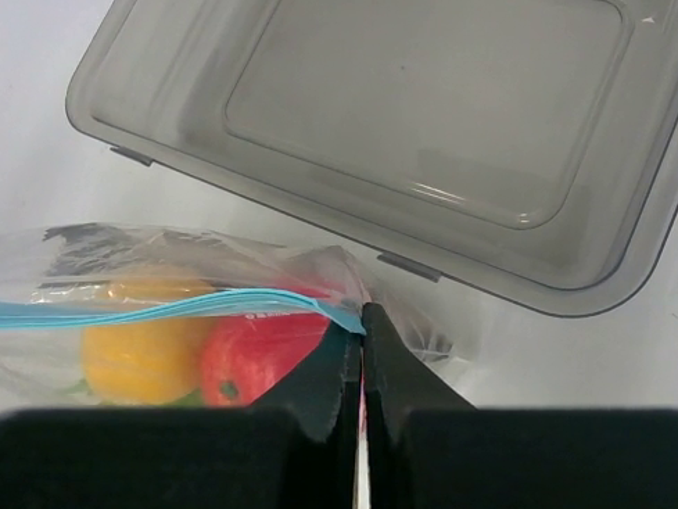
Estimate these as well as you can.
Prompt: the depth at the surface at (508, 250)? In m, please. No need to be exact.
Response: 0.36 meters.

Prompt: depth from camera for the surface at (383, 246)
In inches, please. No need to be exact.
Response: It's 11 inches away.

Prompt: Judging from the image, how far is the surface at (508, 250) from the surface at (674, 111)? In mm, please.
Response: Somewhere around 138 millimeters.

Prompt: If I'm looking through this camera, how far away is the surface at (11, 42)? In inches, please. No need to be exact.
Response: Close to 24 inches.

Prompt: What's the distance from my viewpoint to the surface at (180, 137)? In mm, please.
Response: It's roughly 488 millimeters from the lens.

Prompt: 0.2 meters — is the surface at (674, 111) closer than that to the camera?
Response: nope

